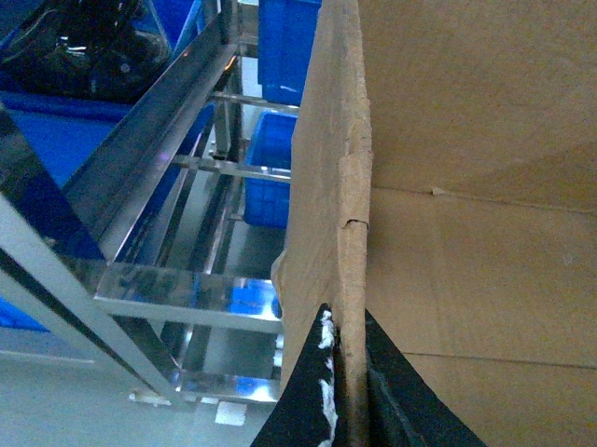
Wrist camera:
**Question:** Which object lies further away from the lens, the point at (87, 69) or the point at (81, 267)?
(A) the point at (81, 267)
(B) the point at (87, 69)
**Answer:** (B)

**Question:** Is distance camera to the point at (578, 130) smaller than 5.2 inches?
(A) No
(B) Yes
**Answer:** (A)

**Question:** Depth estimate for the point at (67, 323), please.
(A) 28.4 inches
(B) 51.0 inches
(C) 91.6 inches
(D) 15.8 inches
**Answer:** (D)

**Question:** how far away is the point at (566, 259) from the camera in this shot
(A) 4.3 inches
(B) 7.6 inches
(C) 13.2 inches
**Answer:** (C)

